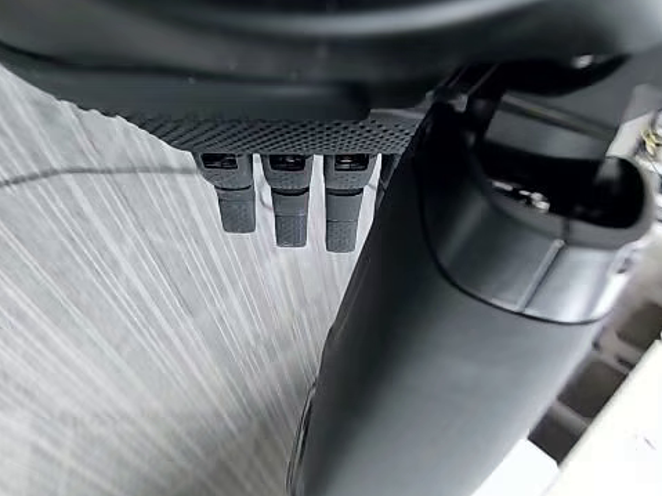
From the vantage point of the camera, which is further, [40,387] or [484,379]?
[40,387]

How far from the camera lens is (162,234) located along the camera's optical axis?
0.85 metres

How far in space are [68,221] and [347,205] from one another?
68.8cm

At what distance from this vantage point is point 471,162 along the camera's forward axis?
2.18 inches

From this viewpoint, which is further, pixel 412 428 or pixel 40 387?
pixel 40 387

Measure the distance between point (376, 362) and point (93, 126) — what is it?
2.384 ft

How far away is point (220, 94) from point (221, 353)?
1.21 m

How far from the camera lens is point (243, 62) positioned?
0.167 feet

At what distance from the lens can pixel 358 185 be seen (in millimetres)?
151

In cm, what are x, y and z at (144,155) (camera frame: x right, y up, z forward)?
(-32.9, 16.4, 73.8)

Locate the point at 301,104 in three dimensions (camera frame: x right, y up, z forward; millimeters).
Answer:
(-4, 21, 60)

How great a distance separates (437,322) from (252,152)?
6.6cm

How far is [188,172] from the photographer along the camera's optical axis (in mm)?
822

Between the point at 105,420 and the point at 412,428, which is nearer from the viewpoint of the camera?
the point at 412,428

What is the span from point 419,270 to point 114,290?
890 mm

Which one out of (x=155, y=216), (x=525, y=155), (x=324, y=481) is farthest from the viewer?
(x=155, y=216)

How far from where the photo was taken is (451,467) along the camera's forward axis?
7.8 centimetres

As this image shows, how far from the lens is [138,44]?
50 mm

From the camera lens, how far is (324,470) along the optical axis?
8.5cm

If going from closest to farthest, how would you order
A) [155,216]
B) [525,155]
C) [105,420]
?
1. [525,155]
2. [155,216]
3. [105,420]

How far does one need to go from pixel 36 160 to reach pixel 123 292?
0.32 m

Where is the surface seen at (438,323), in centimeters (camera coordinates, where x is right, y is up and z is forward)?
(1.6, -1.1, 6.1)

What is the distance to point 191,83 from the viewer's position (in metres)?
0.06
